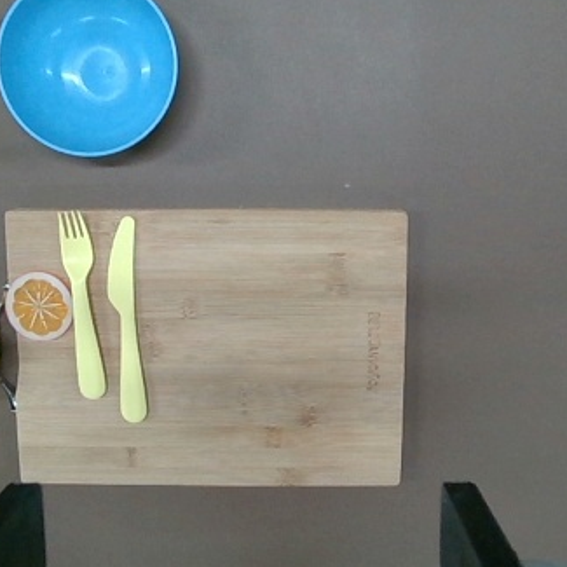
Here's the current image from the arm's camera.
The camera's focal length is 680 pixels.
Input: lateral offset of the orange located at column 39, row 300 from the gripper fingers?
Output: Left: 19 centimeters.
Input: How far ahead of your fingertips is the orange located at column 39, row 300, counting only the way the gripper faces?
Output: 39 centimeters.
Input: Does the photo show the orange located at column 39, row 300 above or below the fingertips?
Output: Above.
